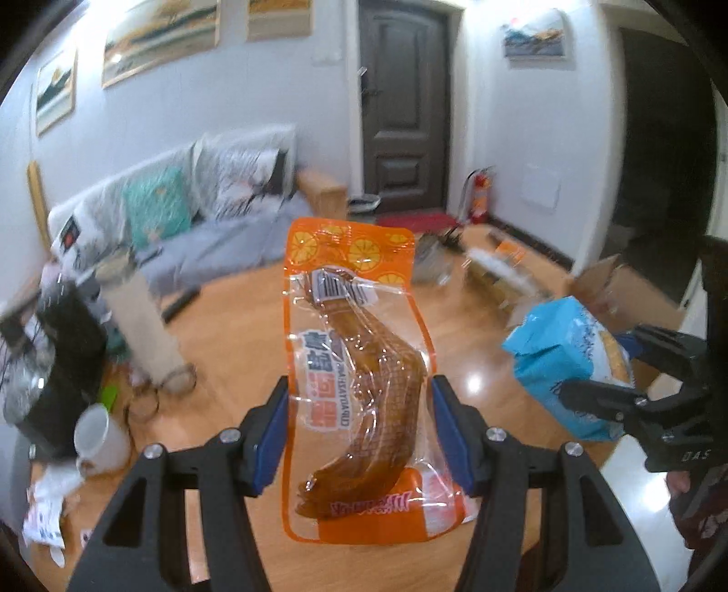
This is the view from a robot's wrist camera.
> Please compare the spot at (164, 418) and the spot at (525, 104) and say which is nearer to the camera.
A. the spot at (164, 418)
B. the spot at (525, 104)
A
> What's the range from the camera to the spot at (278, 235)?
A. 1107 millimetres
B. 701 millimetres
C. 1750 millimetres
D. 2767 millimetres
A
> Is the distance from the camera to the spot at (237, 350) smaller than the distance from the camera to the spot at (332, 512)?
A. No
B. Yes
A
> What's the z-distance of the spot at (262, 242) from the camera?
A. 1064 millimetres
B. 1976 millimetres
A
> How far is the spot at (376, 200) from me, looking through this camera?
A. 1599 millimetres
B. 2598 millimetres
A
> From the spot at (164, 418), how far is the spot at (332, 512)?
A. 215 millimetres
B. 337 millimetres
B
